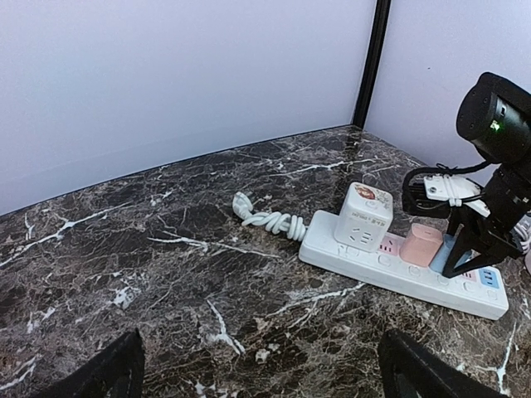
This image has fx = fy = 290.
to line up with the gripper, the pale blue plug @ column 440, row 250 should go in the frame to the left.
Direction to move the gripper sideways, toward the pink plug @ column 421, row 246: right.
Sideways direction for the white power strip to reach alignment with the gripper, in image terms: left.
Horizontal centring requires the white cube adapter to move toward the left.
